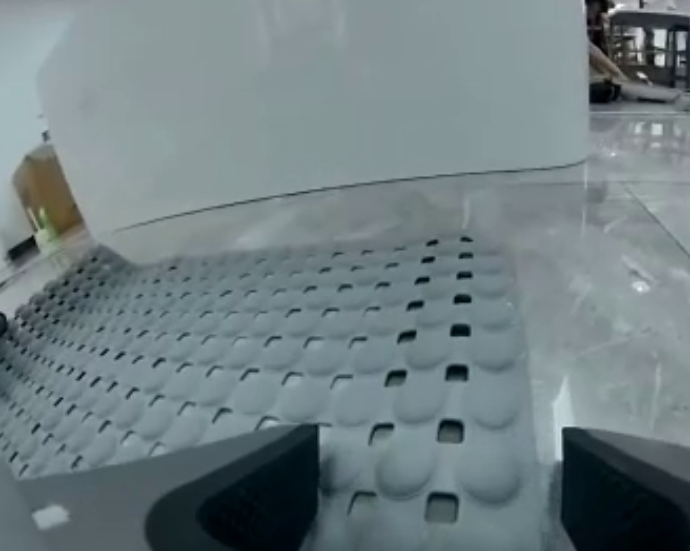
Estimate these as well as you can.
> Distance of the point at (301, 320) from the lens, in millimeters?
154
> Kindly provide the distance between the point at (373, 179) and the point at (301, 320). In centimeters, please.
35.3
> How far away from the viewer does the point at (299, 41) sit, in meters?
0.397
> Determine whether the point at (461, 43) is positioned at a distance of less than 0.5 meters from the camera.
Yes.
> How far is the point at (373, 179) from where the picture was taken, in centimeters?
46.2
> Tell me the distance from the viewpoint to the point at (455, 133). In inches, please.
14.8
